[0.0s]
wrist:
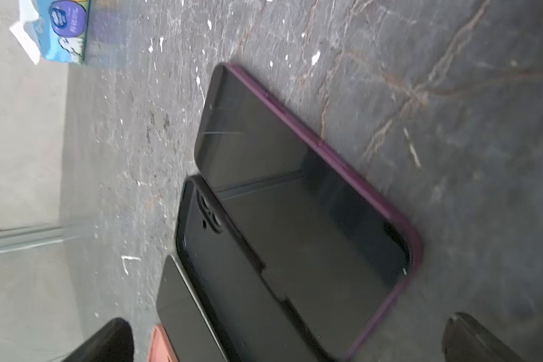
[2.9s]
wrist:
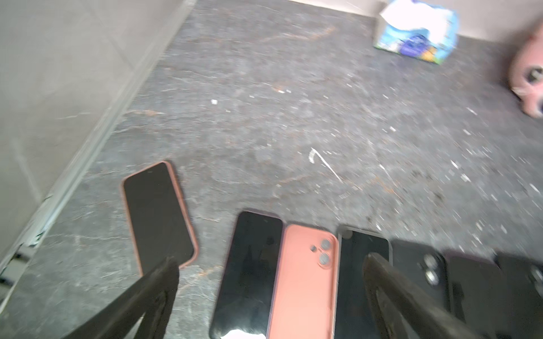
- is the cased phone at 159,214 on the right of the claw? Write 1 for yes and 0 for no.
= 0
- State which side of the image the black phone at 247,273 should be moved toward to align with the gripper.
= right
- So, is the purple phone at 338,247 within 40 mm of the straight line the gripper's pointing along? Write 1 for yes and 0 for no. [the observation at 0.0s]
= 1
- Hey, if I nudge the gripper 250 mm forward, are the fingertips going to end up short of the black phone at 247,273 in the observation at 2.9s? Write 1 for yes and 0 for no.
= 0
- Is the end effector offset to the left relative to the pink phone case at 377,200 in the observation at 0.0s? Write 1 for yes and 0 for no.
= 1
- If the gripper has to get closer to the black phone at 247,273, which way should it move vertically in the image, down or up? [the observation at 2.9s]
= down
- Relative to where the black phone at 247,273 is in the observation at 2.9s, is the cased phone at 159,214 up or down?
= up
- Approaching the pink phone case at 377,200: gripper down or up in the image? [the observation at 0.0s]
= up
